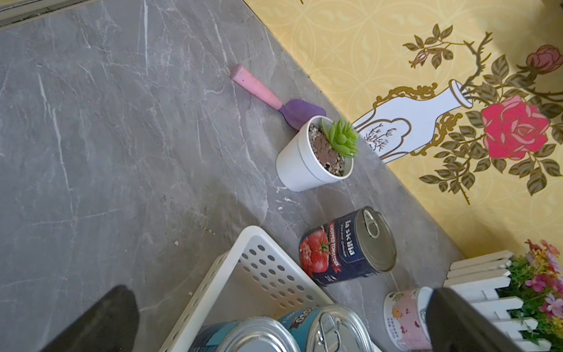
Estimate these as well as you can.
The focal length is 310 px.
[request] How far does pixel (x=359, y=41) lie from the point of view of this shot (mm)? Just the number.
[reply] 572
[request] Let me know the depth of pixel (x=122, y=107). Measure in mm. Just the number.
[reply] 354
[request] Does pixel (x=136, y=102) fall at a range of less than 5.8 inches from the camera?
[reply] No
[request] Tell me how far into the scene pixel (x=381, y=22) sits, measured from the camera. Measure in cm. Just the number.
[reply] 53.6
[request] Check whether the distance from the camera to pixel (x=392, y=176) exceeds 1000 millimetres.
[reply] No
